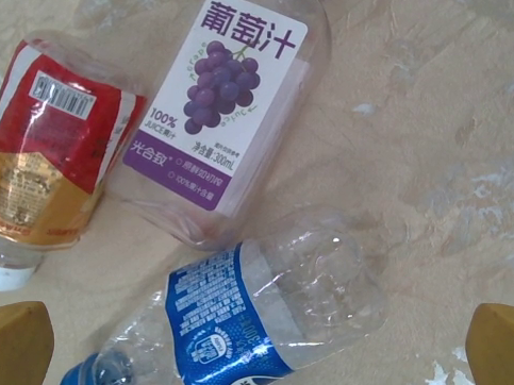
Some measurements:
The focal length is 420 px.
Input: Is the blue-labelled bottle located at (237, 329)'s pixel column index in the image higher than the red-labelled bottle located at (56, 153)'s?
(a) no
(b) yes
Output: (b)
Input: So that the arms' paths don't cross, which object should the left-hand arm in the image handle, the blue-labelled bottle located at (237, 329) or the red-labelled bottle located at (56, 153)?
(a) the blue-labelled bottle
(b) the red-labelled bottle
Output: (b)
